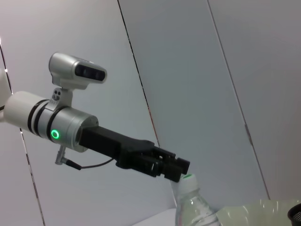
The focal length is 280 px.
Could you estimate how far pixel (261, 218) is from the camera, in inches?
21.8
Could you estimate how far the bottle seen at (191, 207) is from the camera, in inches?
13.8
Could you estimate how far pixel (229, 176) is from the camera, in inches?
28.1
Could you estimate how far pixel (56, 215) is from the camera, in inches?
31.6
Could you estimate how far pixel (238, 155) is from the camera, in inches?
26.4
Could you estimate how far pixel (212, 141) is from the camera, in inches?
29.0
